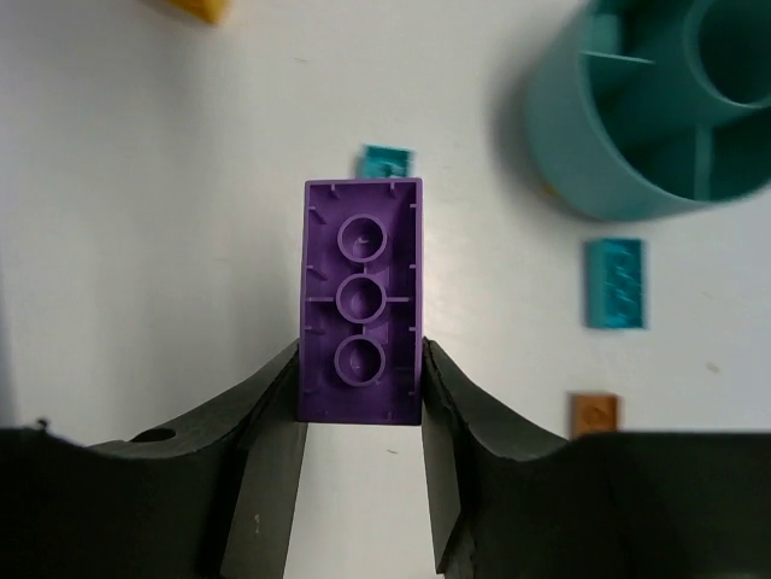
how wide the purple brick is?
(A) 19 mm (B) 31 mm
(B)
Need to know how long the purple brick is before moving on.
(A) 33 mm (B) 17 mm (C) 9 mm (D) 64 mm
(D)
